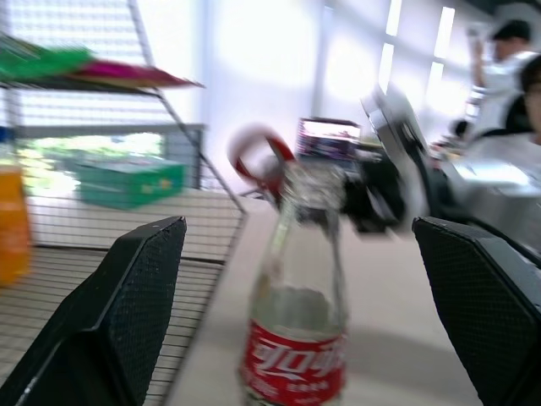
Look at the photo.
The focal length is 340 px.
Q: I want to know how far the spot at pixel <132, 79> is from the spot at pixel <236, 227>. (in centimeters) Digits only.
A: 28.7
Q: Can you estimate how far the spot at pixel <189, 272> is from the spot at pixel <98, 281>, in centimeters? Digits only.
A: 32.2
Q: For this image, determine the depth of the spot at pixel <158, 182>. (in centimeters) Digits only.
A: 65.8
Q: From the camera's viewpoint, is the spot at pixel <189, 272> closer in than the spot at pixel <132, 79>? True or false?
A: false
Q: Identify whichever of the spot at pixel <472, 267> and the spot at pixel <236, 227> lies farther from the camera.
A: spot at pixel <236, 227>
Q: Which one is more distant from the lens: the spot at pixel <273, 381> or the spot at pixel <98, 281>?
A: spot at pixel <273, 381>
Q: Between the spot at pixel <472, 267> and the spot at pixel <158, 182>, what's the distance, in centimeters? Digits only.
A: 64.5
